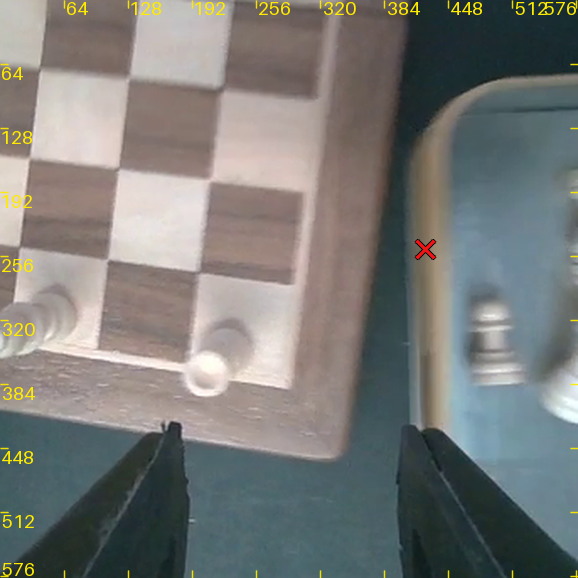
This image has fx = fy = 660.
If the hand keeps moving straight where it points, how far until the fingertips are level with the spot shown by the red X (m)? 0.100 m
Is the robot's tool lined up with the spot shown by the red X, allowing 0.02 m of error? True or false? false
